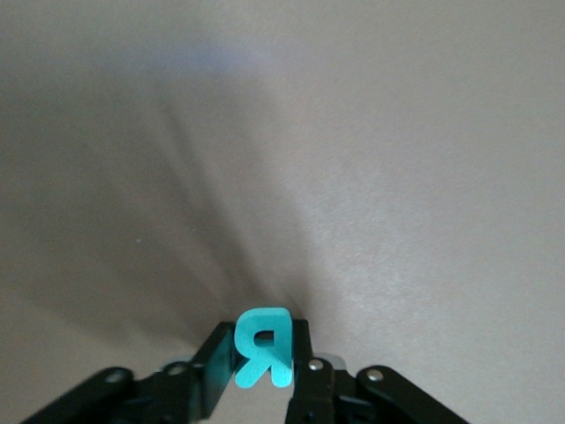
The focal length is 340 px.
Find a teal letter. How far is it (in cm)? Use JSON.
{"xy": [263, 355], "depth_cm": 14.2}
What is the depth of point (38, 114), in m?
0.140
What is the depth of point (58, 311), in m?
0.148
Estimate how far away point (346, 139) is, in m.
0.150
